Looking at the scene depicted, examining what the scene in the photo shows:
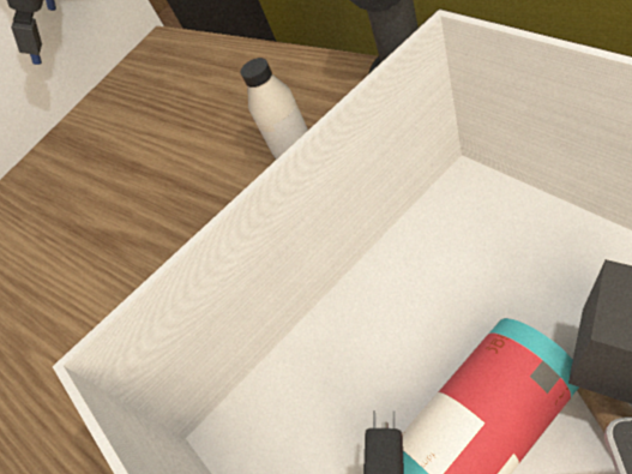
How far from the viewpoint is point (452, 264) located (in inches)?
19.69

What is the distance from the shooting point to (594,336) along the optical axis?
0.314 m

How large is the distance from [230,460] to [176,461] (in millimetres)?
71

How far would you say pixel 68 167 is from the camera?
797 mm

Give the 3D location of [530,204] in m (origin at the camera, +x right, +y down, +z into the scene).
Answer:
(0.200, -0.030, 0.511)

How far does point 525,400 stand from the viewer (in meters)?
0.355

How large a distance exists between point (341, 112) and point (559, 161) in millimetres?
197

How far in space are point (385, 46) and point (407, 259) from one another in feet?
0.802

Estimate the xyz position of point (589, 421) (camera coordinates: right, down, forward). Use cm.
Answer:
(19.5, 13.2, 39.3)

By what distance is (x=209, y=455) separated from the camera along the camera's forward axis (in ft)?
1.529

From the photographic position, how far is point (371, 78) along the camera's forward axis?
425mm

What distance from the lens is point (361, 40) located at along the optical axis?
1098 mm

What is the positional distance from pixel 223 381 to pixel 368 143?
24.3 cm

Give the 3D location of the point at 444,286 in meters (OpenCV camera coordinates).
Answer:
(0.115, 0.044, 0.490)

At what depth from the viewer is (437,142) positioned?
0.529 meters

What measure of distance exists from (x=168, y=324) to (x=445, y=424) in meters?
0.207

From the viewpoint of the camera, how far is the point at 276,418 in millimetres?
467

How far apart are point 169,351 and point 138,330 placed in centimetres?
4.0
